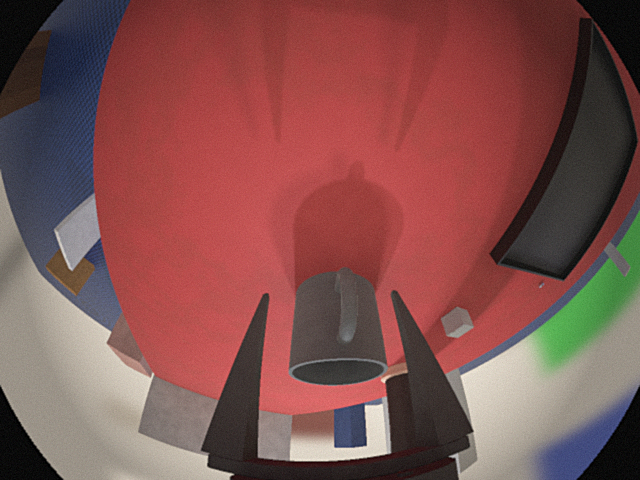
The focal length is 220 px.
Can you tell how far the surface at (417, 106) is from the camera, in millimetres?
103mm
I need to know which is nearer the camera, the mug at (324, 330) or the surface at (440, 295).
the mug at (324, 330)
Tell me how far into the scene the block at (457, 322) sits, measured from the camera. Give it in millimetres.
219mm
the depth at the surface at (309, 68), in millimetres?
93mm
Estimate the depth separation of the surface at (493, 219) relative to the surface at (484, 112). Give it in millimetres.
52mm
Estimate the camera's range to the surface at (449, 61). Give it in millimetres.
82mm
